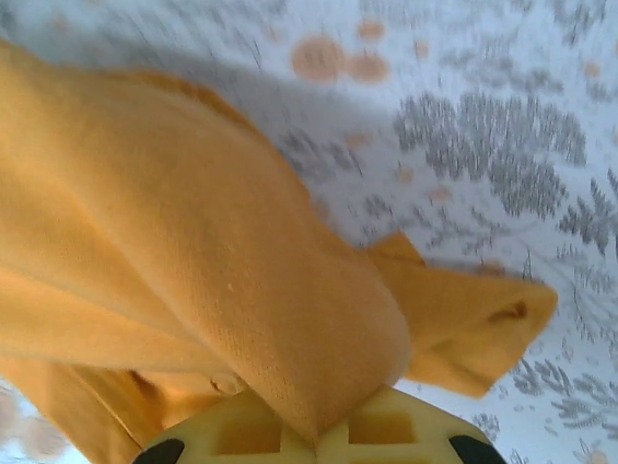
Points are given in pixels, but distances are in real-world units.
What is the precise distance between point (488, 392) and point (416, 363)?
5.5 centimetres

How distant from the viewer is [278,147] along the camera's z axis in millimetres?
323

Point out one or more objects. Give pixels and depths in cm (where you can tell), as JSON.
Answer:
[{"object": "orange cloth", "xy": [154, 239]}, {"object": "sleeve", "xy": [470, 326], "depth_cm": 27.6}]

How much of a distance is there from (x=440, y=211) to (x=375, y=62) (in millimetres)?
135

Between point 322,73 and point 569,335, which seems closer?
point 569,335

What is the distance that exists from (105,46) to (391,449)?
1.238 ft

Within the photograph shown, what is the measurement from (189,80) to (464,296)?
260mm

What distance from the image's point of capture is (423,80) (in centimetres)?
34.6

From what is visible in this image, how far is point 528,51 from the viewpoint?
1.177ft

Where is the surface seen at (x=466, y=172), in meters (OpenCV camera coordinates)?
(0.120, -0.046, 0.325)

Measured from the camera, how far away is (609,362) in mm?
290

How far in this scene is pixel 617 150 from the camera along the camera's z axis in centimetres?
33.7

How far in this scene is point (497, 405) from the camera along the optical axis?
27.9cm

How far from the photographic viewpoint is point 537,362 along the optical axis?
0.29 meters

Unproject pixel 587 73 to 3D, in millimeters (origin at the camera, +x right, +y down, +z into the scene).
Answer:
(236, -134, 355)

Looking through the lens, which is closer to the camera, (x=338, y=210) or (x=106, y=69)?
(x=338, y=210)

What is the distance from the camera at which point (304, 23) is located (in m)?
0.36

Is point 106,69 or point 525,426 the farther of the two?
point 106,69
